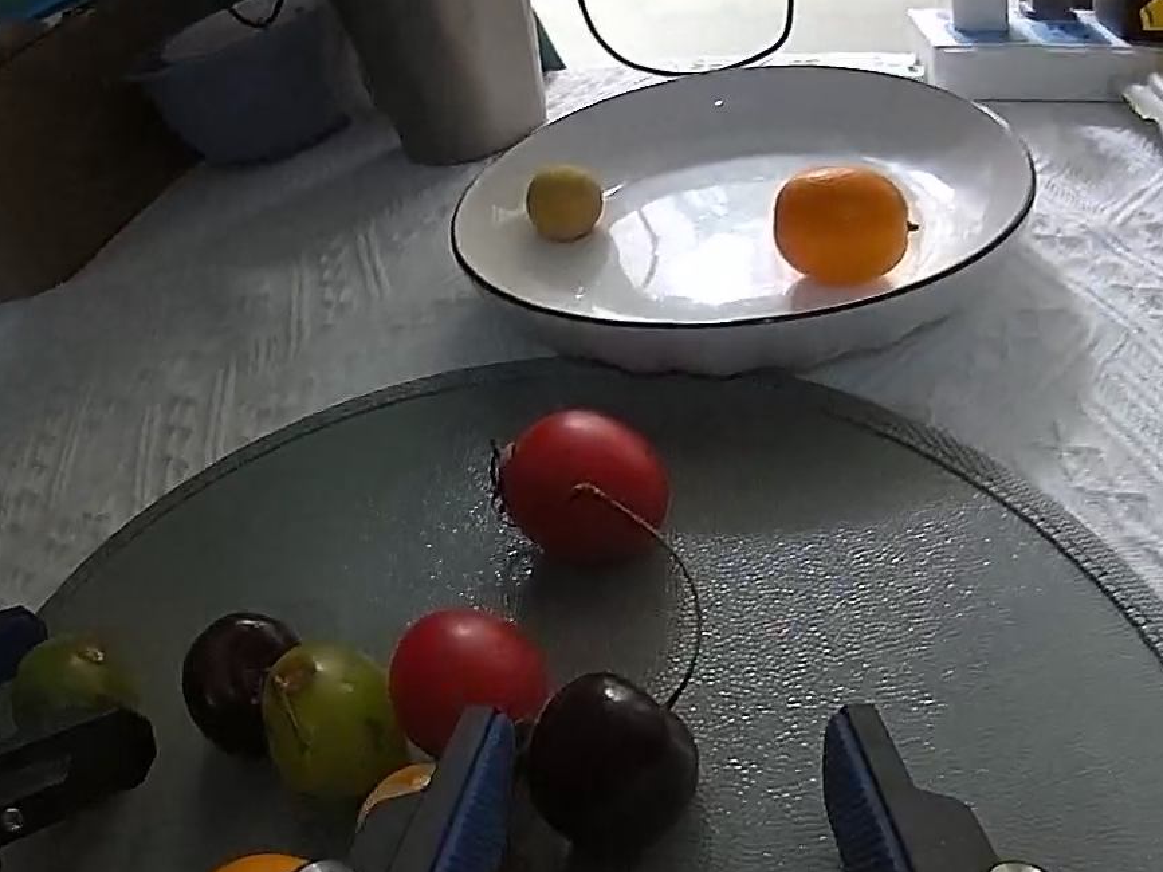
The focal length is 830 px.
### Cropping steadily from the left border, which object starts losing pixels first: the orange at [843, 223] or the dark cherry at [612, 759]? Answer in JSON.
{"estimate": "the dark cherry"}

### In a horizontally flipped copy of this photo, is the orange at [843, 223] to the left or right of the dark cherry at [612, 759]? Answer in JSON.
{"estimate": "left"}

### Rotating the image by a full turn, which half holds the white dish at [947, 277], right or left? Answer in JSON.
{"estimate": "right"}

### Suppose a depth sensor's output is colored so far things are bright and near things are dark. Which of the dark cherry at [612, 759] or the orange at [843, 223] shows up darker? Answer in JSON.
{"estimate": "the dark cherry"}

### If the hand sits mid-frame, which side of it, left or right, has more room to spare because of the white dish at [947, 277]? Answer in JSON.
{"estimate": "left"}

